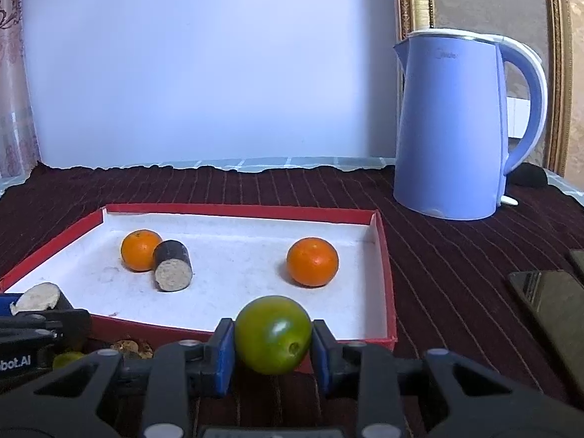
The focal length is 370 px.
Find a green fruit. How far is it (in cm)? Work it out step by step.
Position in the image: (273, 328)
Endpoints: (273, 295), (273, 374)
Size in pixels = 374 − 295 = 79 px
Physical size ≈ 3.0 cm
Depth = focal length × physical size / size in pixels = 370 × 3.0 / 79 = 14.1 cm
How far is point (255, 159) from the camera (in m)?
0.724
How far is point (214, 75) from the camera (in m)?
0.908
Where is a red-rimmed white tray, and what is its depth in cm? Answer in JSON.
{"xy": [236, 247], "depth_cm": 37.5}
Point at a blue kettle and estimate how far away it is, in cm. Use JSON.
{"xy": [455, 159], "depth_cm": 40.1}
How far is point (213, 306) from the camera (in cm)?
28.9
